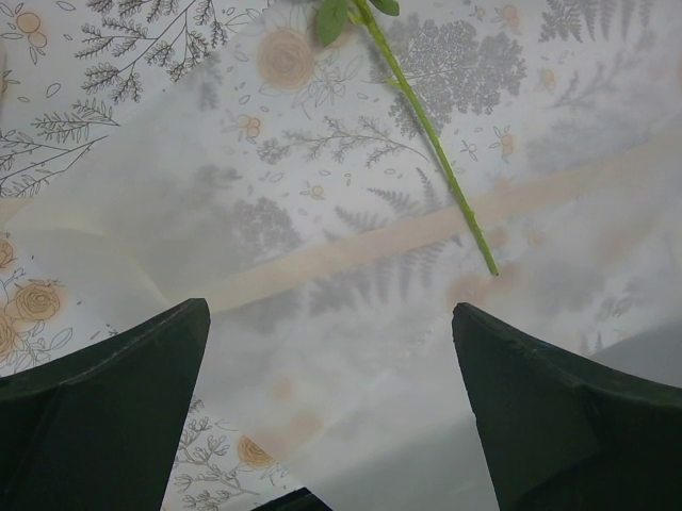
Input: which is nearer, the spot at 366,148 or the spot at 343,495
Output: spot at 366,148
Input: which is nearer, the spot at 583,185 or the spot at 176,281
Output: spot at 176,281
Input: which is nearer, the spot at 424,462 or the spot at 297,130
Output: spot at 297,130
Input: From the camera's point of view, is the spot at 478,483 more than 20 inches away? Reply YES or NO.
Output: NO.
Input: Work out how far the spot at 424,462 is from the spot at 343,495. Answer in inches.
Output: 3.2
